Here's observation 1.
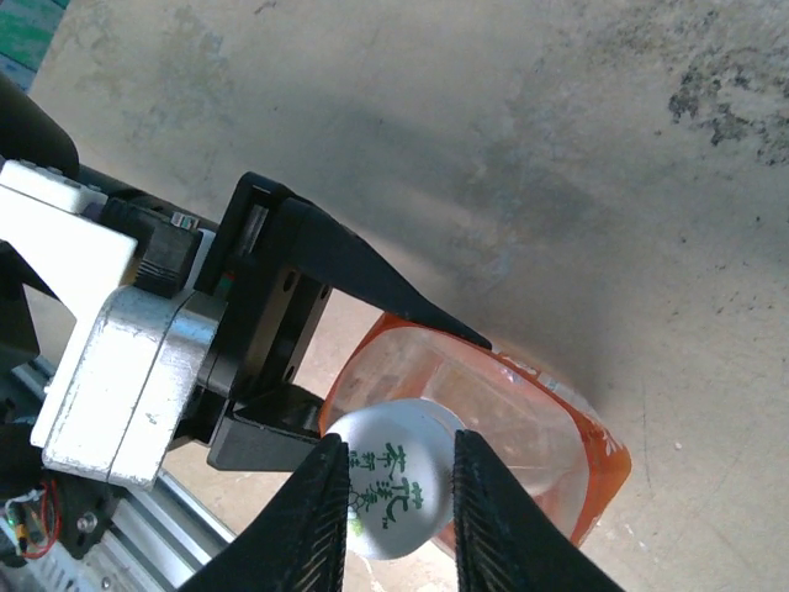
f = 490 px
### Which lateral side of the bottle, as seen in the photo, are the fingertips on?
left

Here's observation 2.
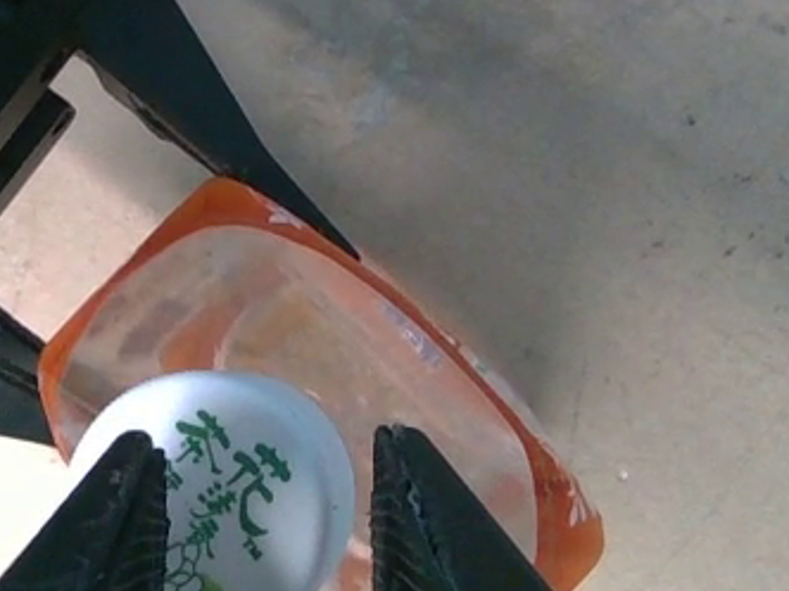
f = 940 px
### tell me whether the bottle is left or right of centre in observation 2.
left

